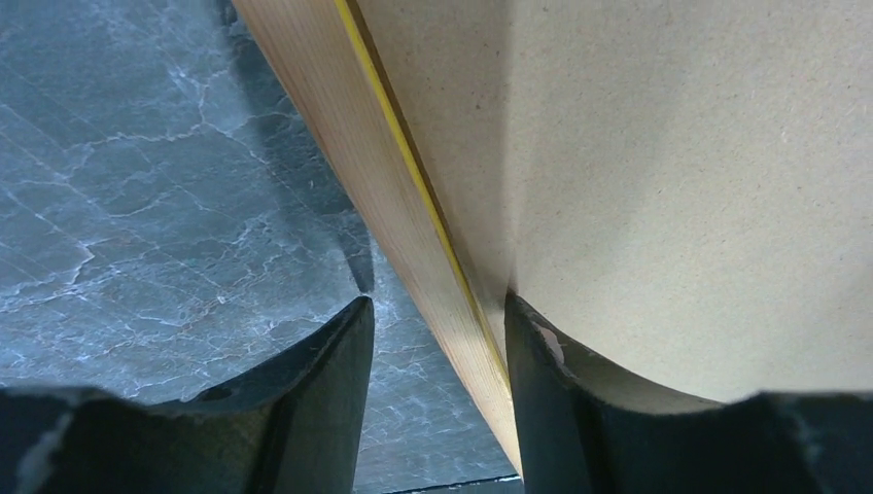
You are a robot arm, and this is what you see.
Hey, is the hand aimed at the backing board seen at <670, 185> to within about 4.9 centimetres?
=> no
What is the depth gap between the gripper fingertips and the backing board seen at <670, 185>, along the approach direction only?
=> About 1.2 centimetres along the axis.
